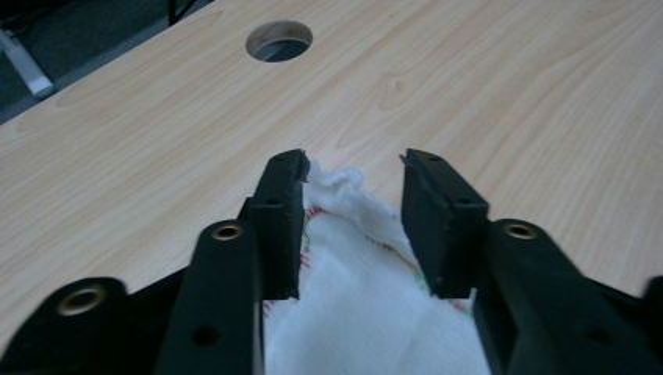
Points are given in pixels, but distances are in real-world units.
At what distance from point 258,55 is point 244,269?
0.741 feet

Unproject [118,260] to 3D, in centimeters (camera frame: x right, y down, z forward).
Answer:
(-10.4, 3.6, 16.5)

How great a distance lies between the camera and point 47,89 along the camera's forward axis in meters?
1.193

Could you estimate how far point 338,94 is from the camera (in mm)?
215

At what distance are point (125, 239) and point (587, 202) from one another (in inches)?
9.08

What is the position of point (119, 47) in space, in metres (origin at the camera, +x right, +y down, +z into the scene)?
(-0.840, -0.557, 1.340)

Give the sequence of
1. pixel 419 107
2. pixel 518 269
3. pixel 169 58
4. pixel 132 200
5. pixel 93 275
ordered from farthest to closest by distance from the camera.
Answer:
pixel 169 58 → pixel 419 107 → pixel 132 200 → pixel 93 275 → pixel 518 269

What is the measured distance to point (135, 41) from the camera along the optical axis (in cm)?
135.4

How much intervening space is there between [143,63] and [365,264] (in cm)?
21.6

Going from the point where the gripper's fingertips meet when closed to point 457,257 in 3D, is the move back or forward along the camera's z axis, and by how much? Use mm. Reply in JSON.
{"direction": "back", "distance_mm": 32}

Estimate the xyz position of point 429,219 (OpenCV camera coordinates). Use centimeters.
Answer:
(2.6, 0.9, 8.8)

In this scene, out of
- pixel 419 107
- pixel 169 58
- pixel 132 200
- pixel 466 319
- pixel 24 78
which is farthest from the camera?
pixel 24 78

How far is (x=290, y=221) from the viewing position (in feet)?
0.258

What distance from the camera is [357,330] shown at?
0.463 feet

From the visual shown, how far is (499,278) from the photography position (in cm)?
6.8

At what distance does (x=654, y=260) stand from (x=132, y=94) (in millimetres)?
303

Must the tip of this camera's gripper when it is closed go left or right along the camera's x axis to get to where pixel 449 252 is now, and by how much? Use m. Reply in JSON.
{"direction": "right", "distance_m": 0.017}

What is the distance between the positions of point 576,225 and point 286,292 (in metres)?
0.148

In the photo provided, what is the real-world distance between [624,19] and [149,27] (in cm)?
160.4

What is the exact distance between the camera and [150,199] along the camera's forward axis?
0.597 feet

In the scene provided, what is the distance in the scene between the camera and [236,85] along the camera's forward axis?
8.88 inches

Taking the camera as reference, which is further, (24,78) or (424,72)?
(24,78)

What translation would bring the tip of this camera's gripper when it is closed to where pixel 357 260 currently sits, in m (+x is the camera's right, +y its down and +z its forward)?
(0.002, 0.027, 0.045)

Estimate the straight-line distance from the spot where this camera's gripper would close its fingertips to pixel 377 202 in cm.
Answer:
5.5

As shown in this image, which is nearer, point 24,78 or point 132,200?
point 132,200

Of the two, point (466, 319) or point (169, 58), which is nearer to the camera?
point (466, 319)

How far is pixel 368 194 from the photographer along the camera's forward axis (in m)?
0.171
